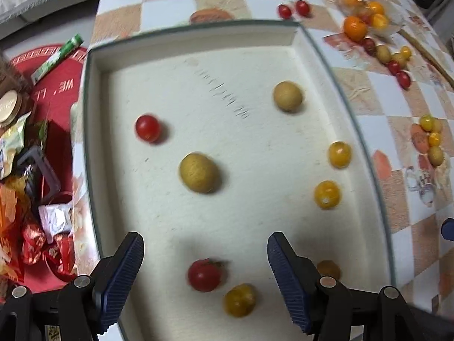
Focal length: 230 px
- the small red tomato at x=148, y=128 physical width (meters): 0.021
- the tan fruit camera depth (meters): 0.149
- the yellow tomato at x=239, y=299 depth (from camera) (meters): 0.137
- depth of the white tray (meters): 0.173
